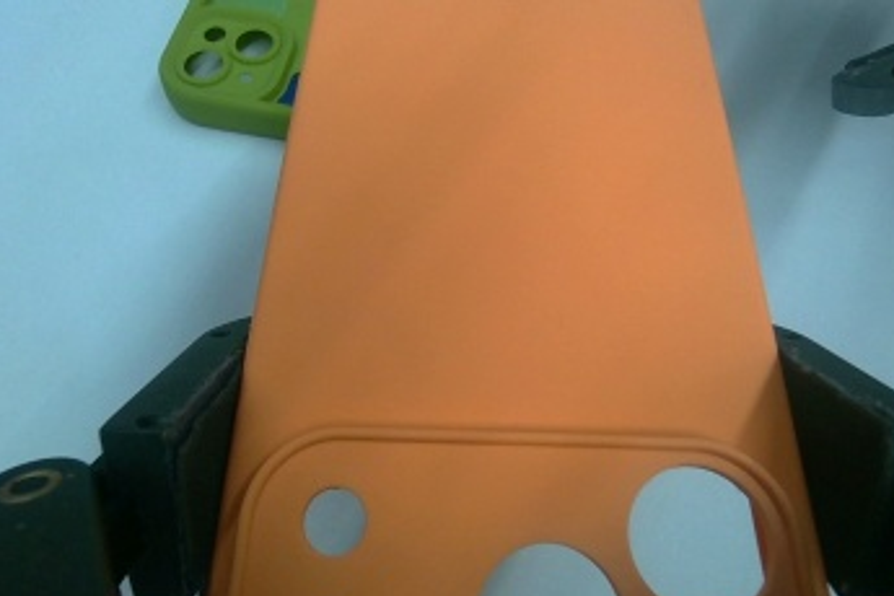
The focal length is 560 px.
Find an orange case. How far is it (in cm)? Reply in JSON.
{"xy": [511, 356], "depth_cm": 7.3}
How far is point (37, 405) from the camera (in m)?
0.151
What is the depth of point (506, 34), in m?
0.093
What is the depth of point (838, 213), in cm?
19.2
